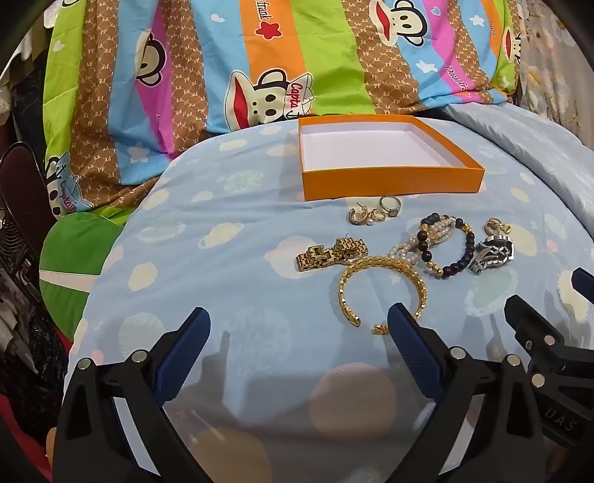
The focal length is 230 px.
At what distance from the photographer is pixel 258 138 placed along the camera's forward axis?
37.8cm

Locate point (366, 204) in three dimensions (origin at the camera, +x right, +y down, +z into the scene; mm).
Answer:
(64, -34, 203)

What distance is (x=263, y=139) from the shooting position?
365 millimetres

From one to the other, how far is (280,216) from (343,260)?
77mm

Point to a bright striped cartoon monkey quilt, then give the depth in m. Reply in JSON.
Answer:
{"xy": [260, 67], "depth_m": 0.409}

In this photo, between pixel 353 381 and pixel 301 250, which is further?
pixel 301 250

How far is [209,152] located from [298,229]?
273 mm

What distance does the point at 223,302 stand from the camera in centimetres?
15.2

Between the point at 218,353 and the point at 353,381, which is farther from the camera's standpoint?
the point at 218,353

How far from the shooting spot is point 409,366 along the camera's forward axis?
80mm

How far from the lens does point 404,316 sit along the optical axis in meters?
0.094

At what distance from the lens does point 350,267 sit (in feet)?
0.509

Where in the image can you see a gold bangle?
(382, 294)

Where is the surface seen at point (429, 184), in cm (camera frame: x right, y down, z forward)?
(13.5, -5.8, 19.9)

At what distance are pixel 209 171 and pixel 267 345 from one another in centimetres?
26.7

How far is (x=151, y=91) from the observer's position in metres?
0.424

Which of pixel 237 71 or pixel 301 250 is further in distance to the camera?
pixel 237 71

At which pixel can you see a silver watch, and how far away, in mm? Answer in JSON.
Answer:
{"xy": [492, 255], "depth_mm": 133}

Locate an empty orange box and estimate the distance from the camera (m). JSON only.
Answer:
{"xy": [390, 180], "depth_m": 0.200}

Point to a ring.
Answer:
(375, 214)

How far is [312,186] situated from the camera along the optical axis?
0.208m

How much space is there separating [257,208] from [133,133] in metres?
0.465
